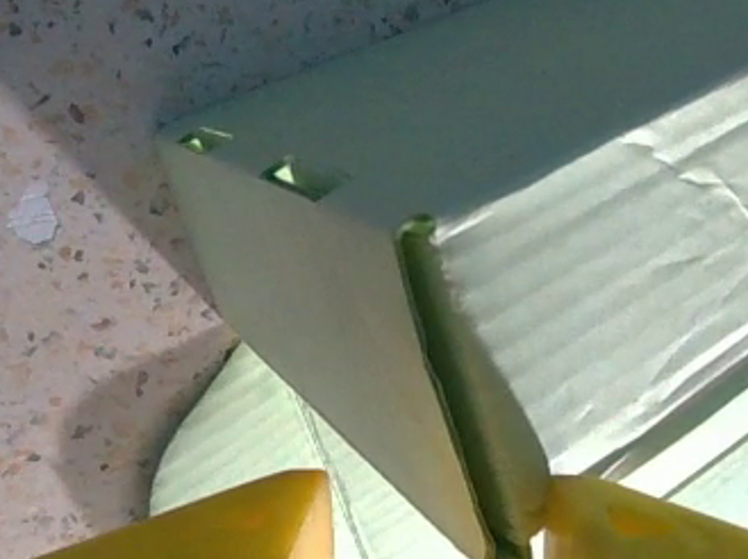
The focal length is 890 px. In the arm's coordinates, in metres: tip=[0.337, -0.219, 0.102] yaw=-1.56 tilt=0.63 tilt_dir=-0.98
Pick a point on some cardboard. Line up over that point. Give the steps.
Cardboard: at (530, 230)
Going straight down, the gripper lands at: (420, 509)
Gap right in the image ≈ 0.006 m
Gap up in the image ≈ 0.032 m
Image right, in the arm's axes = (cos(yaw), sin(yaw)) = (cos(-1.56), sin(-1.56)) = (0.011, -1.000)
Image up, in the arm's axes = (-sin(yaw), cos(yaw)) = (1.000, 0.011)
Move = gap right × image right + gap up × image up = 0.006 × (0.011, -1.000) + 0.032 × (1.000, 0.011) = (0.032, -0.006) m
Target = tip + move = (0.337, -0.219) + (0.032, -0.006) = (0.369, -0.225) m
Distance to move = √(0.032² + (-0.006)²) = 0.033 m
Lined up before moving (within 0.02 m)? 0.033 ≥ 0.02, so no
